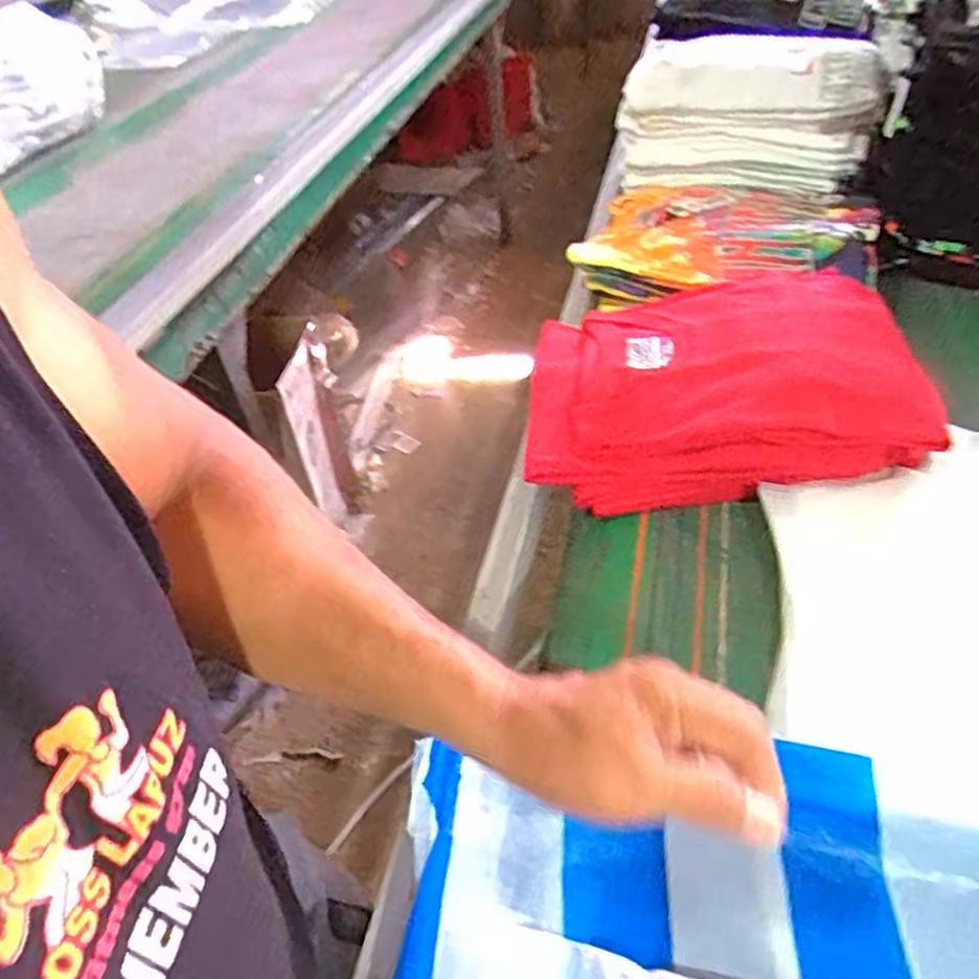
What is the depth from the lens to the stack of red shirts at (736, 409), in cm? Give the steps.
Edges: (523, 474), (941, 395)
Actual span across the line of sight ≈ 37.6 cm
Span in the image = √((941 − 523)² + (474 − 395)²) = 425 px
Focal length ≈ 730 px
Distance = focal length × actual span / span in the image = 730 × 37.6 / 425 = 64.6 cm
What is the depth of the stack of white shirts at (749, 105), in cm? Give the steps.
Edges: (618, 107), (879, 119)
Actual span across the line of sight ≈ 34.6 cm
Span in the image = √((879 − 618)² + (119 − 107)²) = 261 px
Distance = focal length × actual span / span in the image = 730 × 34.6 / 261 = 96.8 cm
